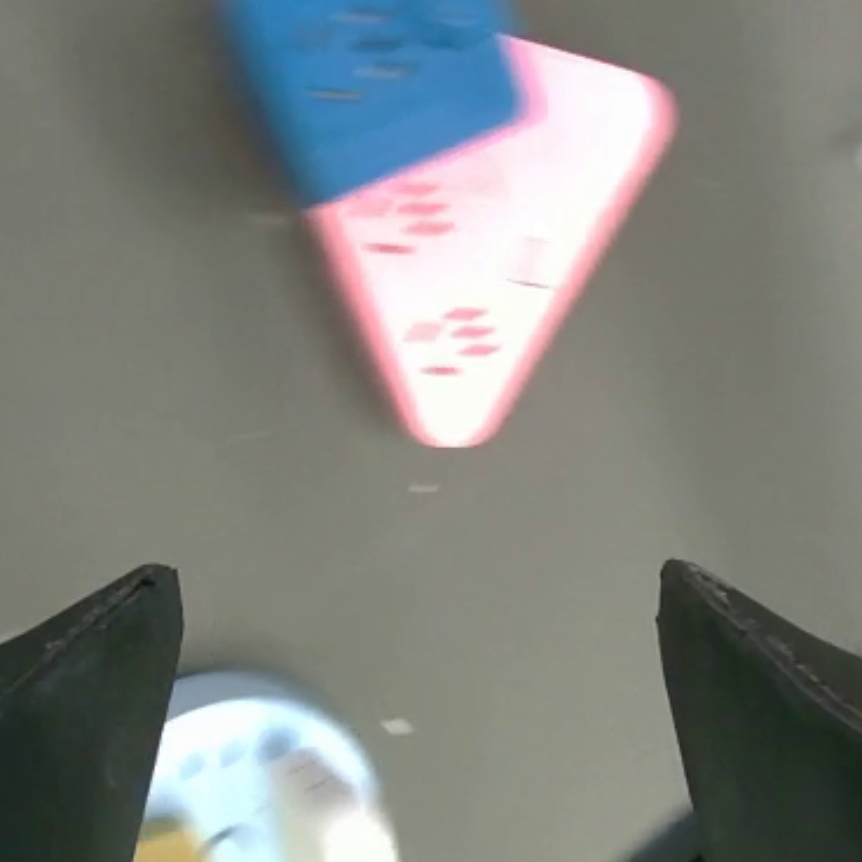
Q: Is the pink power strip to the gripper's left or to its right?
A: Right.
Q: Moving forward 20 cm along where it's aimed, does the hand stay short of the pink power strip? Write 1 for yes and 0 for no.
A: 0
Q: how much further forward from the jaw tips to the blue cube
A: Around 13.2 cm.
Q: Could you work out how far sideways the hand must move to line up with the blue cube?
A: 1.3 cm left.
